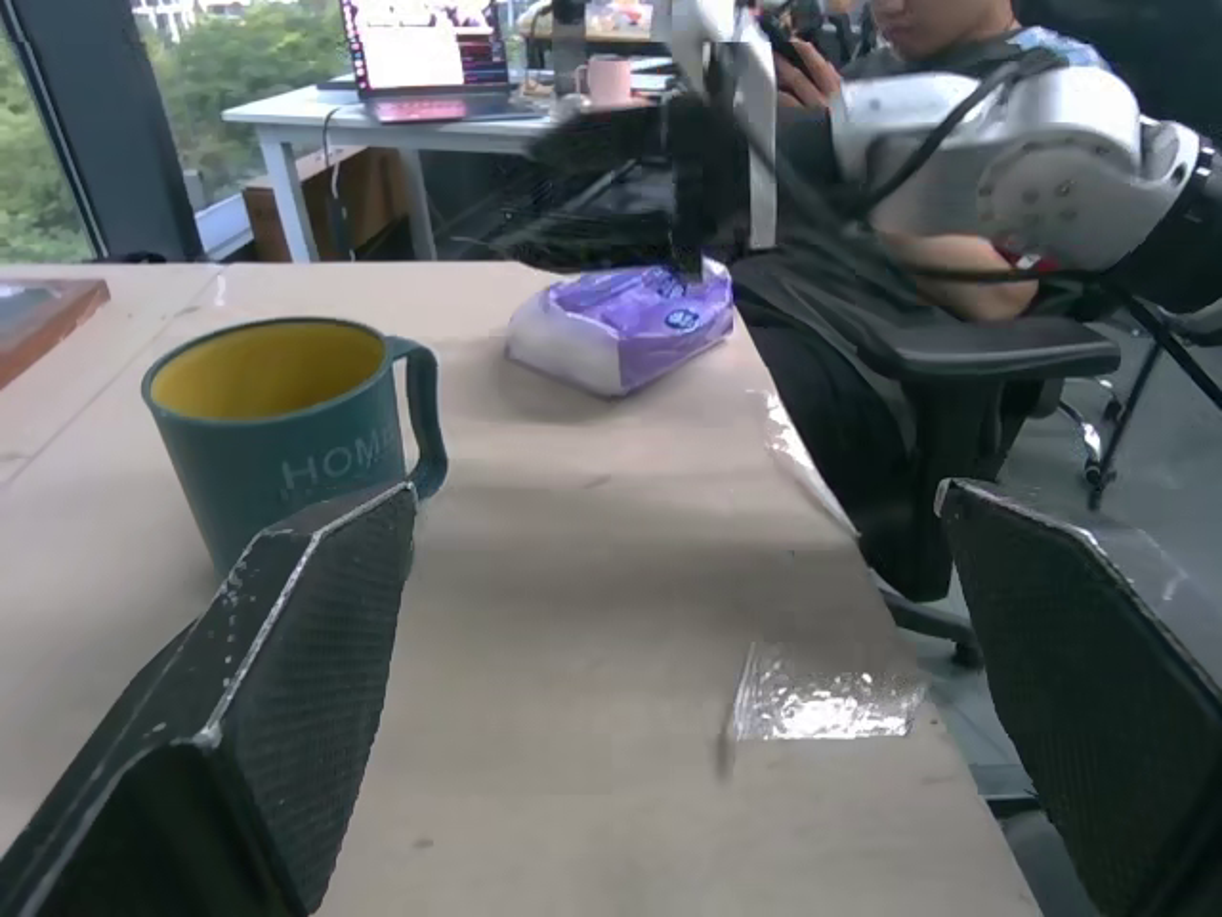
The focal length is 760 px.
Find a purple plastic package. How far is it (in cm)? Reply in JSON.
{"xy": [604, 333], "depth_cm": 41.5}
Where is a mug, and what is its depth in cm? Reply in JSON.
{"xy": [270, 440], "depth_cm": 24.2}
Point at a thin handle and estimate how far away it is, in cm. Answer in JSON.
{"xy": [430, 469], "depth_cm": 33.8}
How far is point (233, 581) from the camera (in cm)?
6.9
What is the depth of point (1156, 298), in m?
0.306
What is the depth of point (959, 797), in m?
0.226
